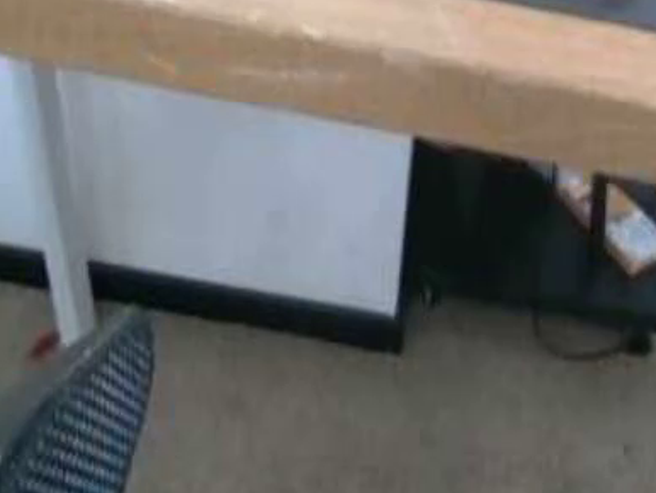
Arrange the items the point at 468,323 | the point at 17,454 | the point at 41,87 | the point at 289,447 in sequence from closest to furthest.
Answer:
the point at 17,454, the point at 41,87, the point at 289,447, the point at 468,323

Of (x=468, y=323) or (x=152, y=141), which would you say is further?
(x=468, y=323)

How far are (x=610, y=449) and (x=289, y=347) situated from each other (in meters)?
0.45

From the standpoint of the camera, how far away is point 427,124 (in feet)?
0.77

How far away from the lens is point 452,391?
112.8 cm

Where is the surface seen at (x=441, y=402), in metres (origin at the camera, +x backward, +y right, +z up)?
(-1.118, 0.159, -0.161)

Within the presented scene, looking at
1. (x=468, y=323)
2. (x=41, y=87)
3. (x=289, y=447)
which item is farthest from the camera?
(x=468, y=323)

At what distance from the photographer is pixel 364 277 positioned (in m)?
1.13

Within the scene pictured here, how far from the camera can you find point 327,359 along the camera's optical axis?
3.783ft

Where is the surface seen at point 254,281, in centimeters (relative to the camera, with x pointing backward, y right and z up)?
(-115.7, -9.5, -3.8)

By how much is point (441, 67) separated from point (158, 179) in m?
0.90

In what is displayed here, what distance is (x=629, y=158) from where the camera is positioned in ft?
0.75

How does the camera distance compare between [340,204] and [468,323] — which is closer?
[340,204]

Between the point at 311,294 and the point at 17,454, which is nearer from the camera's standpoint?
the point at 17,454

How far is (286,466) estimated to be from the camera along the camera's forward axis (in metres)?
1.04

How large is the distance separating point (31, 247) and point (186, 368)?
259mm

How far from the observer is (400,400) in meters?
1.11

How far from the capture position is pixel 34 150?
982mm

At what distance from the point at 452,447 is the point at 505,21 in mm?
871

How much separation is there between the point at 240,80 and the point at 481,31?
71 millimetres

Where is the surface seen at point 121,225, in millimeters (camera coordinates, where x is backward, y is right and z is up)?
(-1140, -268, 20)

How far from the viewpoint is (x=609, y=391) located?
114.1 centimetres

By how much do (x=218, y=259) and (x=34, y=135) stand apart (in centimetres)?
27.5
